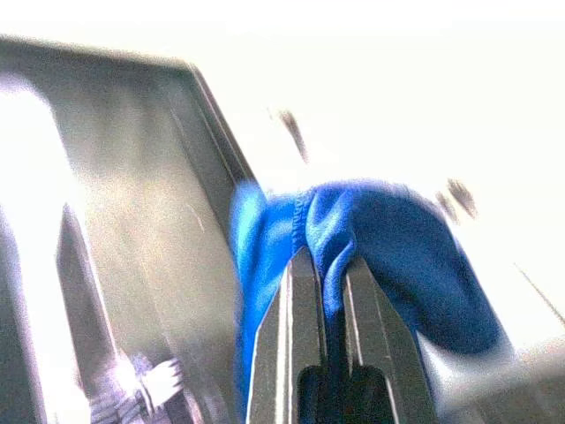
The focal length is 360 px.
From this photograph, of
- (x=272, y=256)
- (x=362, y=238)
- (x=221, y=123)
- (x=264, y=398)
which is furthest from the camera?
(x=221, y=123)

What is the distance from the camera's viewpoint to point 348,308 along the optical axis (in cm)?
7.6

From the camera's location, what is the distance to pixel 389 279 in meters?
0.10

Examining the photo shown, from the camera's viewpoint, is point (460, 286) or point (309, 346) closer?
point (309, 346)

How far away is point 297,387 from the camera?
62 millimetres

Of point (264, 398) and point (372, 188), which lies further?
point (372, 188)

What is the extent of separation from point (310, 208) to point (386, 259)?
2.6cm

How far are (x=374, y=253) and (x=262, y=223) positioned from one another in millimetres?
48

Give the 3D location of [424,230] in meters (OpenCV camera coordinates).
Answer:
(0.047, 0.008, 0.116)

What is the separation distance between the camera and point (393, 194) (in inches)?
4.48

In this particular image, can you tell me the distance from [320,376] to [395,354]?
1.5cm

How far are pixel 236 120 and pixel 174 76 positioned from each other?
0.604 ft

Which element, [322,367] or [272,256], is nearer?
[322,367]

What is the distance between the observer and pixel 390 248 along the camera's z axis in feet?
0.34

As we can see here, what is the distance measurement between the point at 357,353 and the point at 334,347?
12 millimetres

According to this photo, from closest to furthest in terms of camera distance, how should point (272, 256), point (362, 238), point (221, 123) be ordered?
point (362, 238) → point (272, 256) → point (221, 123)

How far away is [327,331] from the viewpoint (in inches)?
3.09

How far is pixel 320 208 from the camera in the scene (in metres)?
0.10

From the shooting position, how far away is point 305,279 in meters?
0.08

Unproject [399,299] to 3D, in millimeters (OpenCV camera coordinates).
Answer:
(34, 26, 102)

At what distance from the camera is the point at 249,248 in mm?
136

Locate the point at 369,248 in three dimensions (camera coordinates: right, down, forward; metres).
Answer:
(0.025, 0.011, 0.098)
